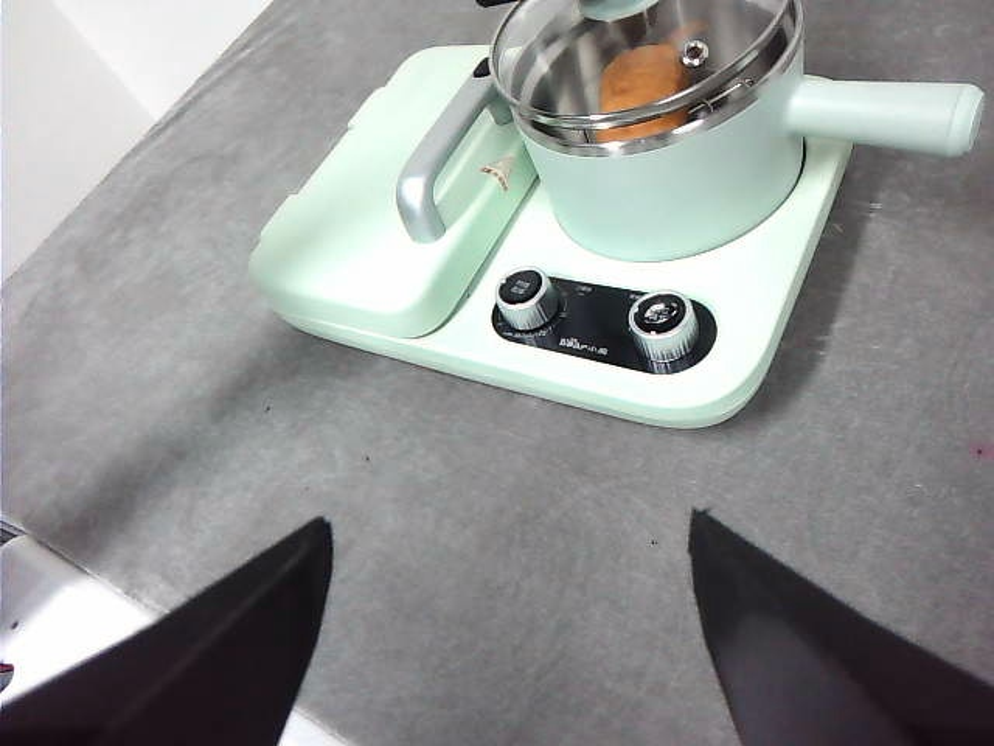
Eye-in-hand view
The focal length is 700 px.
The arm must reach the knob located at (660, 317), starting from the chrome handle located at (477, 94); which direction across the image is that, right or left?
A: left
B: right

B: right

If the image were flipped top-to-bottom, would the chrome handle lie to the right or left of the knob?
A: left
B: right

A: left

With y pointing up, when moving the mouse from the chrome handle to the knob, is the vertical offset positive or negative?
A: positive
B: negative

B: negative

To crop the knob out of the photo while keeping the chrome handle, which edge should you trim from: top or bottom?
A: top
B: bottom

B: bottom

